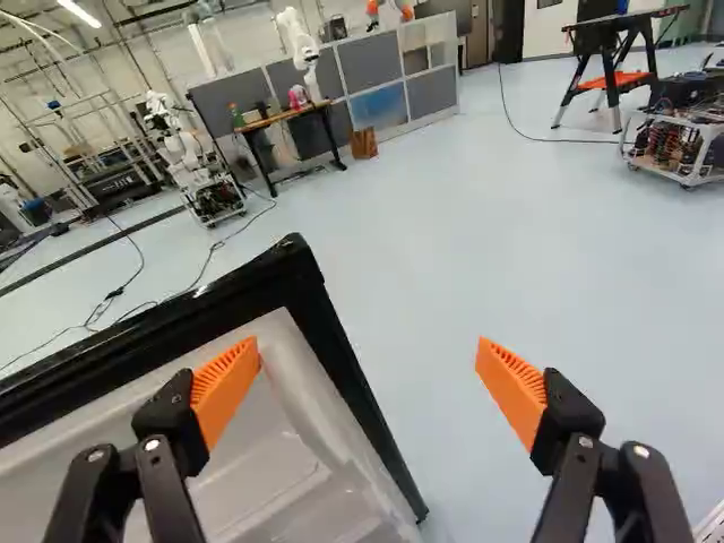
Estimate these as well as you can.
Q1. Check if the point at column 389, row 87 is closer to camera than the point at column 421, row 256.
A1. No

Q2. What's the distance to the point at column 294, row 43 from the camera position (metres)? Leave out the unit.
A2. 2.44

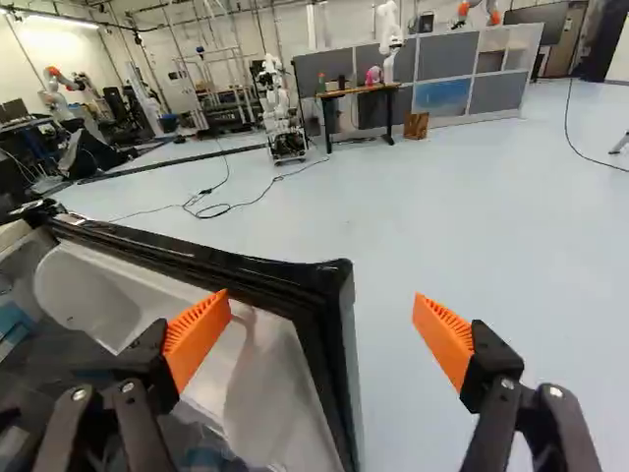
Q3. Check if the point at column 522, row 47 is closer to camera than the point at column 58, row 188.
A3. Yes

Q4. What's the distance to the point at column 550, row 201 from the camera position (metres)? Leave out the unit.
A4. 1.68

